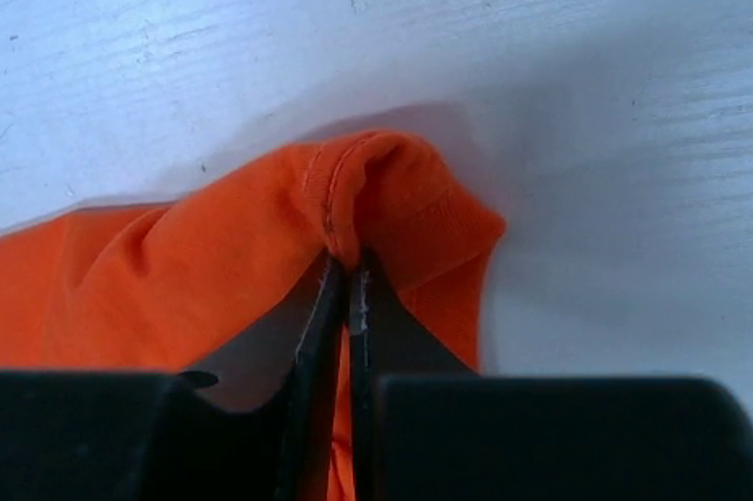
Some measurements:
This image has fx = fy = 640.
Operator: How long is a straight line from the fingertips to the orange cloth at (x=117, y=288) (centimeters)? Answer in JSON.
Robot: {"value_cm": 8.0}
